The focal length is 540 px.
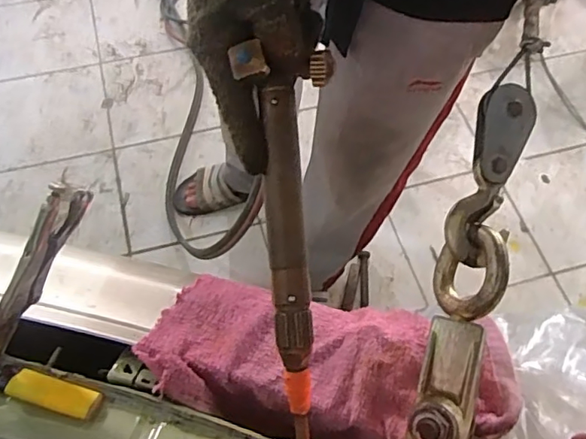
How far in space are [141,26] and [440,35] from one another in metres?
1.361

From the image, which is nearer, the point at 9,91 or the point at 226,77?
the point at 226,77

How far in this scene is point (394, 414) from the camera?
43.6 centimetres

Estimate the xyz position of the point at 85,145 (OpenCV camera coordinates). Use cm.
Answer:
(-55.2, -19.7, 142.9)

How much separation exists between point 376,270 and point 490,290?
0.877 metres

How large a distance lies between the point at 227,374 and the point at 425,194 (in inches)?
40.49

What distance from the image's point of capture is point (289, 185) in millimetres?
365

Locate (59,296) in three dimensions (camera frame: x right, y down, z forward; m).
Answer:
(-0.216, 0.071, 0.495)

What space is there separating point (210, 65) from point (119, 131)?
117.2cm

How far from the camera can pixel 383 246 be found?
1.273 meters

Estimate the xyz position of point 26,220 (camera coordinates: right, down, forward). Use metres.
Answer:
(-0.673, 0.003, 1.358)

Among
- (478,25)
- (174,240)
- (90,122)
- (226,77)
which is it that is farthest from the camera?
(90,122)

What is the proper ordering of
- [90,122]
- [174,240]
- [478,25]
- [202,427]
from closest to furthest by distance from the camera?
1. [202,427]
2. [478,25]
3. [174,240]
4. [90,122]

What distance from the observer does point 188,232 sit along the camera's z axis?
1.283 m

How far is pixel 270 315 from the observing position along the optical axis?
504 millimetres

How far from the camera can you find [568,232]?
1.328 metres

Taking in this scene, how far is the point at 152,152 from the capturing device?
140.0 centimetres

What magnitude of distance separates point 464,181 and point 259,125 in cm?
112.8

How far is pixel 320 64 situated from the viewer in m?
0.359

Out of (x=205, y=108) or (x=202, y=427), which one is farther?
(x=205, y=108)

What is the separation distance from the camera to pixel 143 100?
4.925 ft

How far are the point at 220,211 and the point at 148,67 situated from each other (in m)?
0.560

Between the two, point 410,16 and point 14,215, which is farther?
point 14,215
